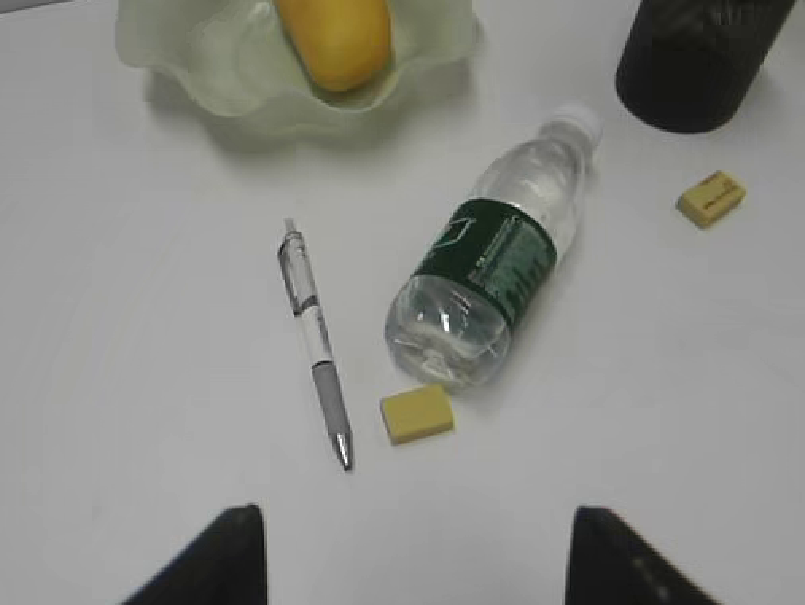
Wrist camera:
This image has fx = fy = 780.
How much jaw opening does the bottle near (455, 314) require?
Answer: Close to 2.1 in.
